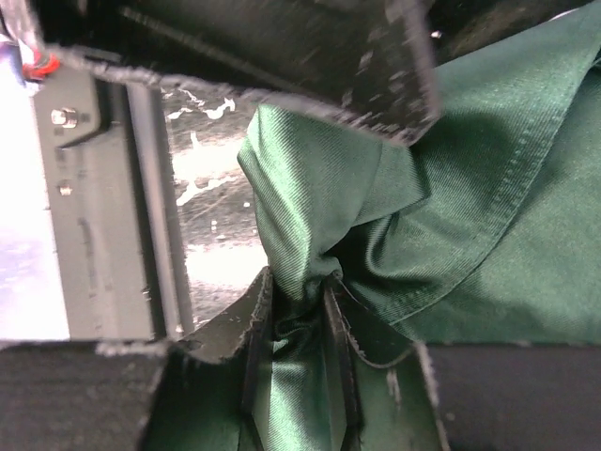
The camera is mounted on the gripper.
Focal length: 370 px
1. Estimate the true distance between the napkin at (488, 188) and the surface at (28, 68).
a: 20 in
b: 51 in
c: 32 in
d: 13 in
d: 13 in
2. The surface at (439, 298) from the surface at (381, 122), distance?
a: 2 in
b: 3 in
b: 3 in
3. Identify whichever of the napkin at (488, 188) and the surface at (381, 122) lies farther from the camera.
a: the surface at (381, 122)
b: the napkin at (488, 188)
b: the napkin at (488, 188)
4. what is distance of the surface at (129, 199) to the camera
a: 18 in
b: 9 in
b: 9 in
5. Quick one: depth of the surface at (550, 132)? Report lengths in inches. A rough figure will do.
4 in
6. Let me know the depth of the surface at (28, 68).
a: 72 in
b: 20 in
c: 11 in
d: 38 in
c: 11 in
